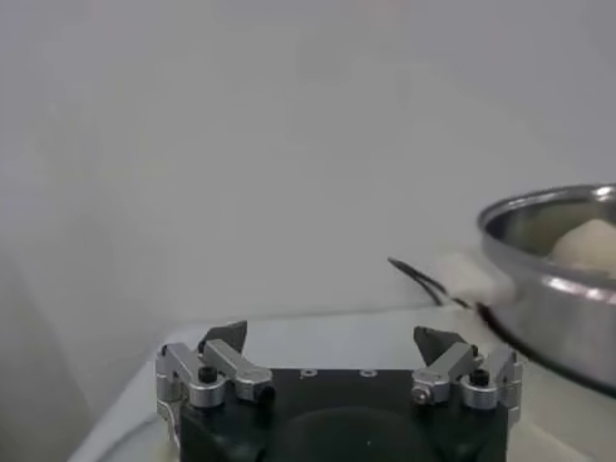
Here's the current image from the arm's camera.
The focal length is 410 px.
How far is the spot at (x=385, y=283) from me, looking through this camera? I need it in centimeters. Approx. 67.3 cm.
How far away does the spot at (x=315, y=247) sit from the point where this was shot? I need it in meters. Approx. 0.663 m.
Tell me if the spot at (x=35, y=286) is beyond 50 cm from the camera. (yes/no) Yes.
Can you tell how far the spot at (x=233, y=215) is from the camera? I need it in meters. Approx. 0.655 m.
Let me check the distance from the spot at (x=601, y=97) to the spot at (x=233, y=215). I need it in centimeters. Approx. 54.7 cm.
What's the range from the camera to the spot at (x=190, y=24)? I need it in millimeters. Approx. 587 mm.
